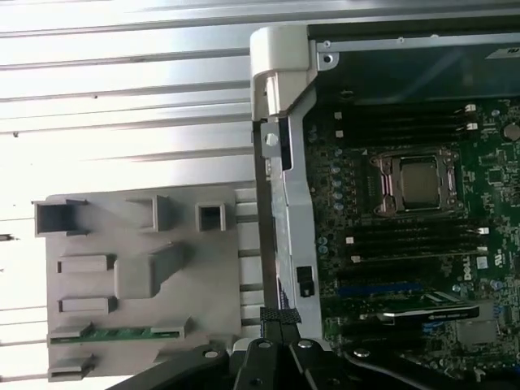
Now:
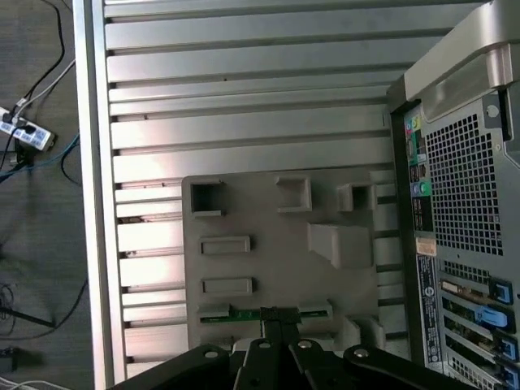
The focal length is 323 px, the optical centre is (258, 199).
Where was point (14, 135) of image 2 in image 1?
out of view
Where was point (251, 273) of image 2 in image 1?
[108, 292]
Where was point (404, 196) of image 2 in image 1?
[264, 215]
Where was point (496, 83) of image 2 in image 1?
[272, 111]
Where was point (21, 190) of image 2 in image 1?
out of view
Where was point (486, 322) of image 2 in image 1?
hidden
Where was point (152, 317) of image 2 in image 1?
[16, 335]
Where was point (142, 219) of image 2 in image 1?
[11, 237]
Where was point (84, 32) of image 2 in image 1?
out of view
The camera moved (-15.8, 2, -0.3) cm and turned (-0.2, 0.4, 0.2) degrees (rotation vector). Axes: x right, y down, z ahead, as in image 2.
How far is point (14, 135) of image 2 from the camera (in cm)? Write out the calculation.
Same point in image 1: out of view, so can't triangulate
Depth by eye ≈ 115.2 cm
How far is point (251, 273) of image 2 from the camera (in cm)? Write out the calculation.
Same point in image 1: (108, 292)
Lens distortion: small
Corrected for the turn = (108, 292) rotated by (0.2, -0.4, -0.2) degrees = (106, 292)
Shift in x = 106 - 251 = -145 px
Pixels from centre = 106 - 258 = -152 px
Depth = (focal length * move right - pixels from centre * move ahead) / shift = (323 * (-15.8) - (-152) * (-0.3)) / (-145) = (-5103.4 - 45.6) / (-145) = -5149 / (-145) = 35.5 cm
